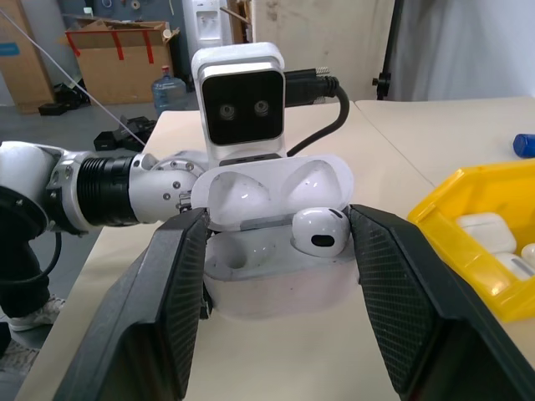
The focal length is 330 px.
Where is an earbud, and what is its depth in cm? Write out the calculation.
Pixel: (320, 229)
Opposite edges: (292, 232), (349, 232)
Size in pixels = 349 - 292 = 57 px
True size ≈ 1.7 cm
Distance from the camera = focal length * true size / size in pixels = 330 * 1.7 / 57 = 9.8 cm
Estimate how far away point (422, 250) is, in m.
0.069
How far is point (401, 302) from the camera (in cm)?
6.7
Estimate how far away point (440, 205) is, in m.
0.306
